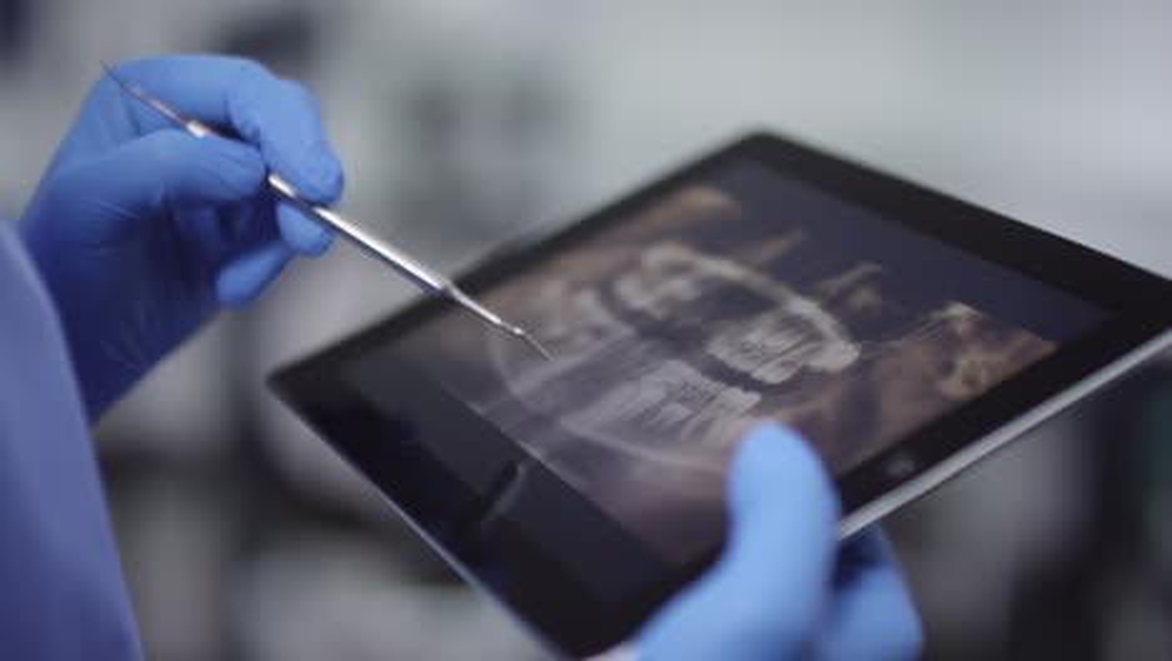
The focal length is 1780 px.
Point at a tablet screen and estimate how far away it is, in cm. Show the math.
Location: (735, 341)
Edge pixels: (359, 379), (1103, 311)
Apparent span = sqrt((1103 - 359)^2 + (379 - 311)^2) = 747 px
Physical span: about 20.0 cm
Depth = focal length * physical span / apparent span = 1780 * 20.0 / 747 = 47.7 cm
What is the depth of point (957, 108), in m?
0.640
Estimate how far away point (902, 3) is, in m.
0.638
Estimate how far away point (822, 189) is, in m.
0.518
